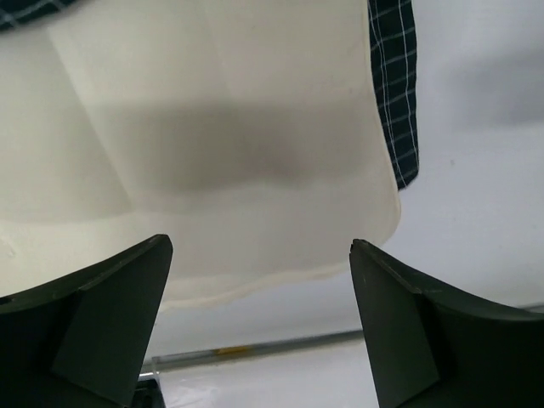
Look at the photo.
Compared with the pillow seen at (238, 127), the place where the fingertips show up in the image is lower.
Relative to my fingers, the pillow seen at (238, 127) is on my left.
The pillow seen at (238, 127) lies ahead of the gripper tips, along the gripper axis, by 11.3 cm.
